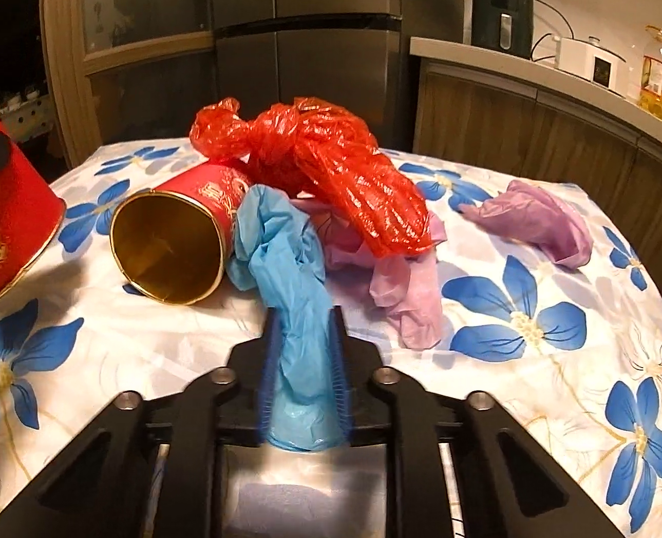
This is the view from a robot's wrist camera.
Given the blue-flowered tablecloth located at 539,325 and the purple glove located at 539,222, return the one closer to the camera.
the blue-flowered tablecloth

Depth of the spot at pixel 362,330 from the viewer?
5.9 inches

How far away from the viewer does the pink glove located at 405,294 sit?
6.0 inches

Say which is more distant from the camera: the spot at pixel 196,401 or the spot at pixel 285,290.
the spot at pixel 285,290

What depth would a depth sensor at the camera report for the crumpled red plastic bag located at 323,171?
5.7 inches

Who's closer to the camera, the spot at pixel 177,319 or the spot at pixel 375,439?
the spot at pixel 375,439

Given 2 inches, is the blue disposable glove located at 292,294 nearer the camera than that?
no

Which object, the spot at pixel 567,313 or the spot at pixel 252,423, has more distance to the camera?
the spot at pixel 567,313

